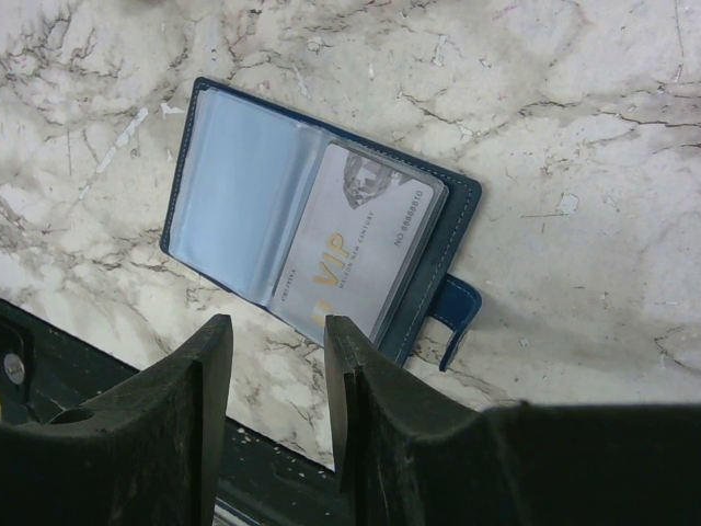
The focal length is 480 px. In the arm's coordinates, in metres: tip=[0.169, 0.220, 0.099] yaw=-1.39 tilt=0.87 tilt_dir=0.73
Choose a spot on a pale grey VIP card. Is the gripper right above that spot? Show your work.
Pale grey VIP card: at (367, 218)
Going straight down, the gripper lands at: (372, 283)
Error right in the image ≈ -0.003 m
Error up in the image ≈ 0.029 m
Image right, in the arm's axes = (cos(yaw), sin(yaw)) = (cos(-1.39), sin(-1.39)) = (0.180, -0.984)
Image up, in the arm's axes = (-sin(yaw), cos(yaw)) = (0.984, 0.180)
Move = error right · image right + error up · image up = -0.003 · (0.180, -0.984) + 0.029 · (0.984, 0.180) = (0.028, 0.008) m
New position = tip + move = (0.169, 0.220) + (0.028, 0.008) = (0.197, 0.228) m
Length of the move = √(0.028² + 0.008²) = 0.029 m
Lined up (within 0.02 m)? 0.029 ≥ 0.02, so no
